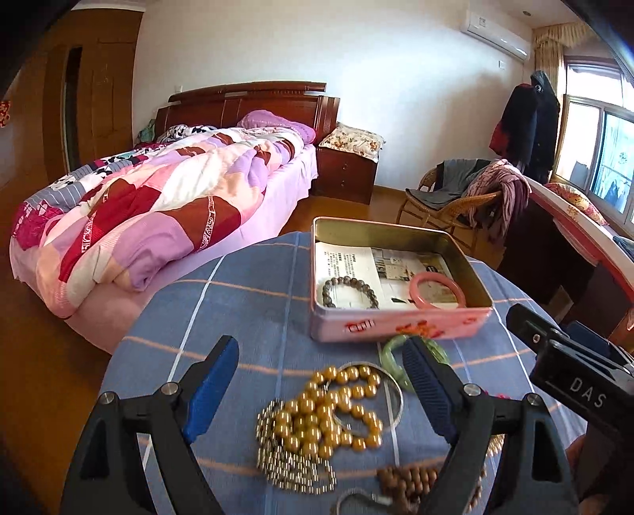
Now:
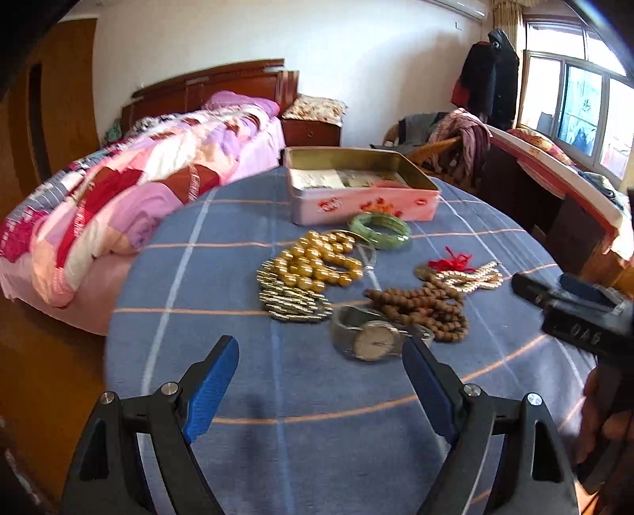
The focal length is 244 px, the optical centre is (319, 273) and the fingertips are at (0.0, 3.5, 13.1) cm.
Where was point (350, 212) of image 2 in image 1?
[382, 333]
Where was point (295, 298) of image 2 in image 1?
[295, 466]
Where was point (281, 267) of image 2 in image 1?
[283, 426]
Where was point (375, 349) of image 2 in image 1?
out of view
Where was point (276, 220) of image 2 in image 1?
[289, 330]
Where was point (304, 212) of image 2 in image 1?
[324, 332]
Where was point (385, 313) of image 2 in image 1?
[396, 499]
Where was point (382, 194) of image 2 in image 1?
[426, 315]
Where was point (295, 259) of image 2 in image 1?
[301, 416]
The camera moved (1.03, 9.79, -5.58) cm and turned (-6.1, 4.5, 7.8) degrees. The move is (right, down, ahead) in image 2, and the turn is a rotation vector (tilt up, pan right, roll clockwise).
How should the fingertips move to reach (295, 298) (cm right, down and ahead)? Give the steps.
In image 1: (295, 466)
Lens distortion: too large to triangulate
Depth ≈ 19.4 cm
Right of the camera = (x - centre x) × depth / focal length = (295 - 319) × 19.4 / 244 = -1.9 cm
Down from the camera = (y - centre y) × depth / focal length = (298 - 273) × 19.4 / 244 = 2.0 cm
From the fingertips = (right, down, depth) - fingertips = (-1.9, 2.0, 19.4) - (0.0, 3.5, 13.1) = (-1.9, -1.5, 6.3) cm
Between the fingers? no
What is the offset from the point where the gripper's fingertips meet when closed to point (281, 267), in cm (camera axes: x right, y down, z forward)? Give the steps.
In image 1: (283, 426)
Lens distortion: too large to triangulate
Depth ≈ 20.6 cm
Right of the camera = (x - centre x) × depth / focal length = (281 - 319) × 20.6 / 244 = -3.2 cm
Down from the camera = (y - centre y) × depth / focal length = (267 - 273) × 20.6 / 244 = -0.5 cm
From the fingertips = (right, down, depth) - fingertips = (-3.2, -0.5, 20.6) - (0.0, 3.5, 13.1) = (-3.2, -4.0, 7.5) cm
Between the fingers? no
